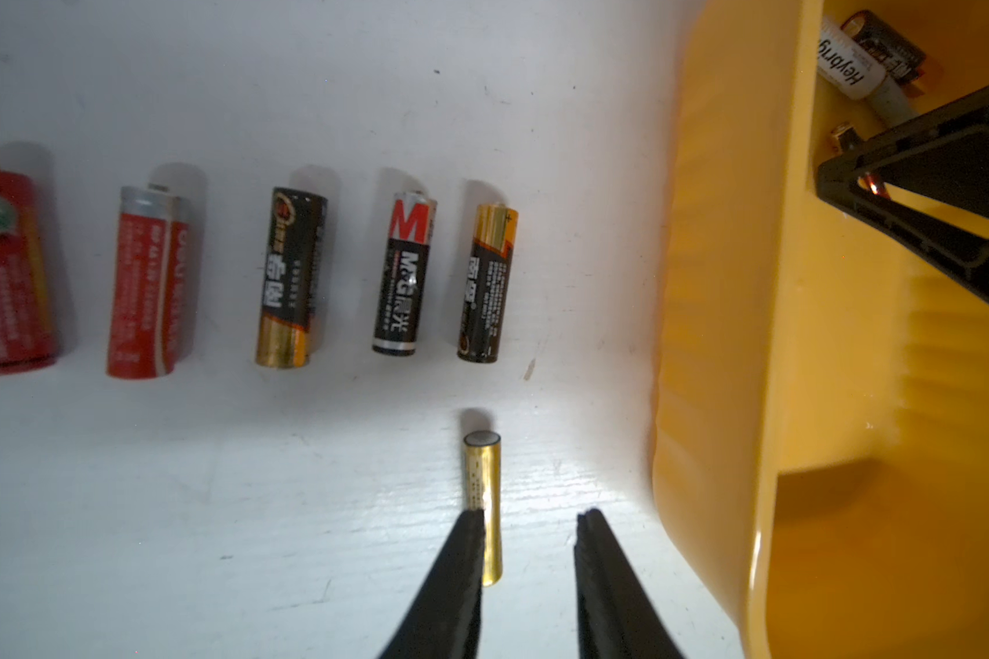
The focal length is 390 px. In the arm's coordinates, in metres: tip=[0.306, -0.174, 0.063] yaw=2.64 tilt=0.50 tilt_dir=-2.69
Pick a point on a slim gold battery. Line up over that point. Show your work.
Slim gold battery: at (482, 480)
Where the gripper would land: (499, 455)
Gap right in the image: about -0.005 m
Gap up in the image: about -0.007 m
Image right, in the arm's axes = (cos(yaw), sin(yaw)) = (cos(2.64), sin(2.64)) = (-0.877, 0.481)
Image up, in the arm's axes = (-sin(yaw), cos(yaw)) = (-0.481, -0.877)
Move = gap right * image right + gap up * image up = -0.005 * (-0.877, 0.481) + (-0.007) * (-0.481, -0.877) = (0.008, 0.004) m
Target = tip + move = (0.306, -0.174) + (0.008, 0.004) = (0.314, -0.170) m
Length of the move = sqrt(0.008^2 + 0.004^2) = 0.009 m
Lined up before moving (within 0.02 m)? 0.009 < 0.02, so yes
